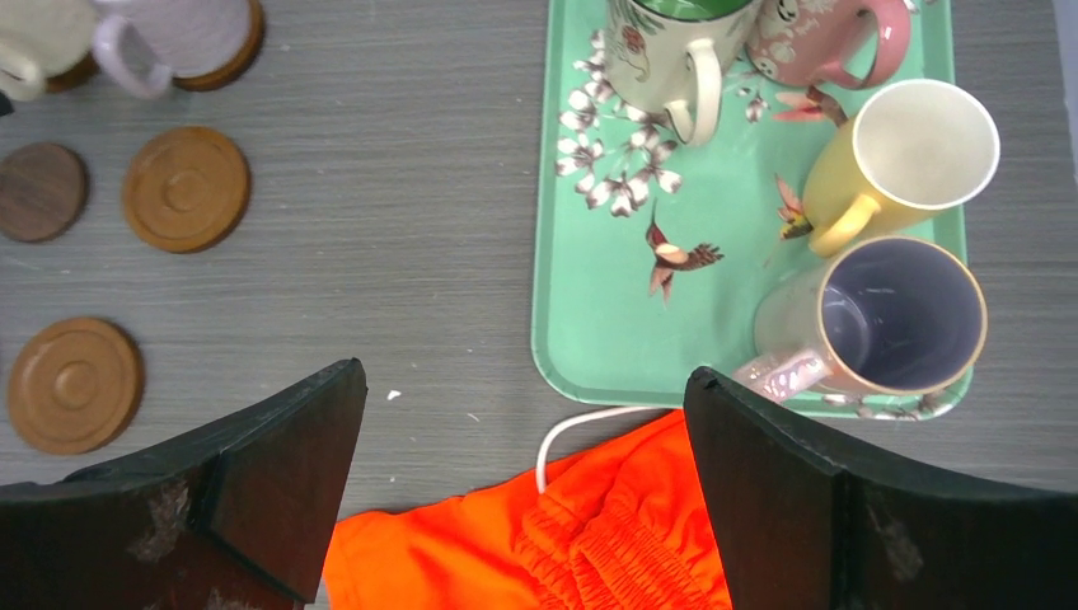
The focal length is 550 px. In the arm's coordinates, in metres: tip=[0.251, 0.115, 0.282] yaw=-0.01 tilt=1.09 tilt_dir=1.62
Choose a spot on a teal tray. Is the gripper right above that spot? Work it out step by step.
Teal tray: pixel (598, 318)
Going straight down, the gripper lands at: (563, 411)
Offset right in the image ≈ 0.027 m
Offset up in the image ≈ 0.068 m
Image right, in the arm's axes = (cos(yaw), sin(yaw)) = (cos(-0.01), sin(-0.01)) = (1.000, -0.010)
Image up, in the arm's axes = (-sin(yaw), cos(yaw)) = (0.010, 1.000)
Move = offset right × image right + offset up × image up = 0.027 × (1.000, -0.010) + 0.068 × (0.010, 1.000) = (0.028, 0.068) m
New position = tip + move = (0.251, 0.115) + (0.028, 0.068) = (0.279, 0.183) m
Distance to move = √(0.028² + 0.068²) = 0.074 m
Lined up (within 0.02 m)? 0.074 ≥ 0.02, so no
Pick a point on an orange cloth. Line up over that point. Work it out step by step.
Orange cloth: pixel (572, 547)
Going straight down, the gripper lands at: (563, 411)
Offset right in the image ≈ 0.008 m
Offset up in the image ≈ -0.084 m
Image right, in the arm's axes = (cos(yaw), sin(yaw)) = (cos(-0.01), sin(-0.01)) = (1.000, -0.010)
Image up, in the arm's axes = (-sin(yaw), cos(yaw)) = (0.010, 1.000)
Move = offset right × image right + offset up × image up = 0.008 × (1.000, -0.010) + (-0.084) × (0.010, 1.000) = (0.007, -0.084) m
New position = tip + move = (0.251, 0.115) + (0.007, -0.084) = (0.258, 0.031) m
Distance to move = √(0.007² + (-0.084)²) = 0.084 m
Lined up already (within 0.02 m)? 0.084 ≥ 0.02, so no
